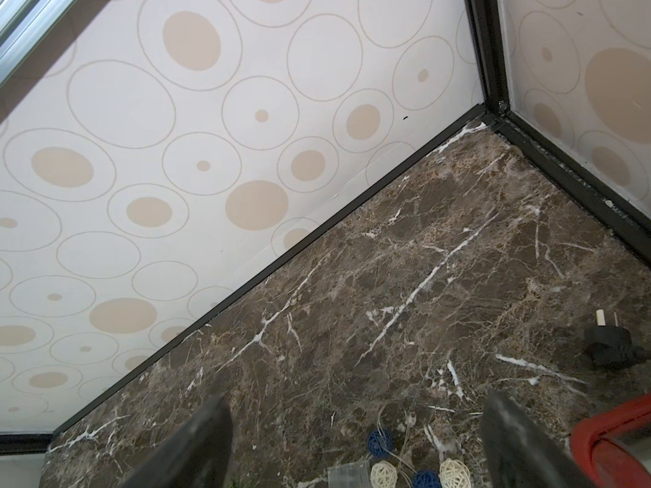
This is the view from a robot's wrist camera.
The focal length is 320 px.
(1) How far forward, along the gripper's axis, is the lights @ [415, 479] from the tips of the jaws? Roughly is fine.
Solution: 0.14m
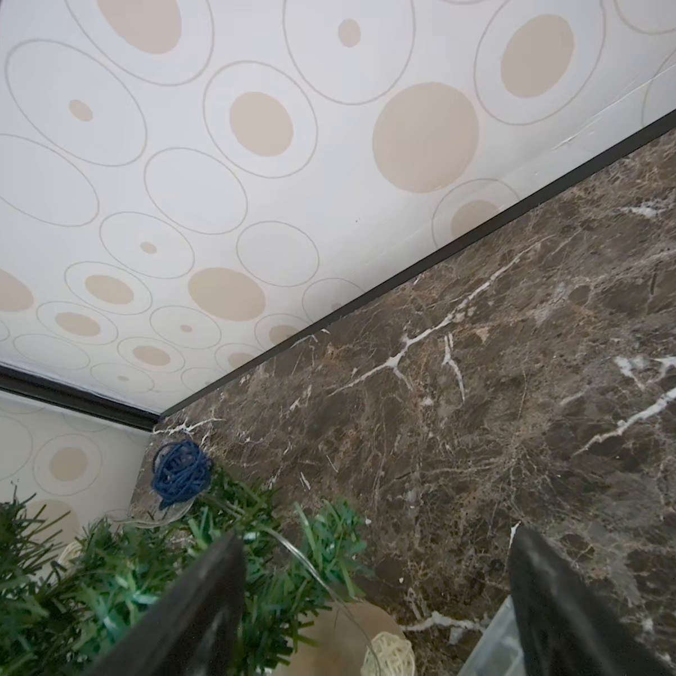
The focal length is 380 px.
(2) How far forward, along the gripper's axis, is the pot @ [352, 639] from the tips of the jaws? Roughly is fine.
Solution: 0.08m
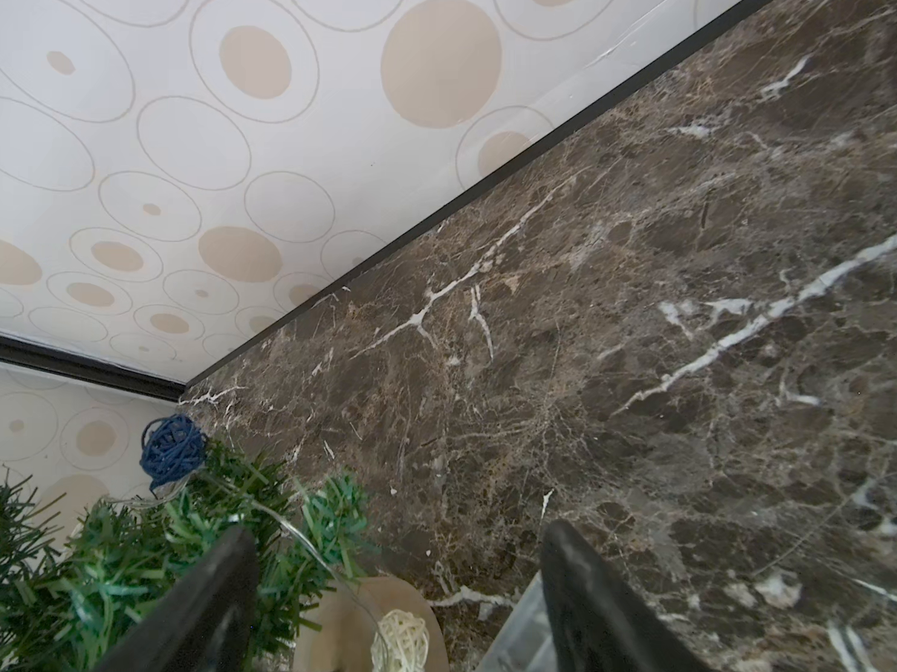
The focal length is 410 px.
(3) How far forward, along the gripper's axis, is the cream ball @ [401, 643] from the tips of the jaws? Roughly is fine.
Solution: 0.05m
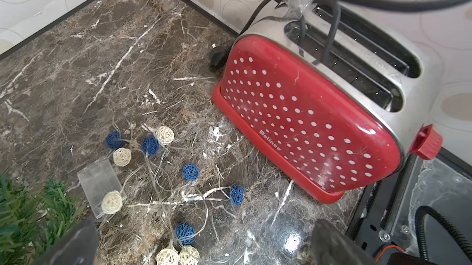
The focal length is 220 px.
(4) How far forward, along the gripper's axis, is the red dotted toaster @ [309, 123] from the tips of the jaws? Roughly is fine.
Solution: 0.17m
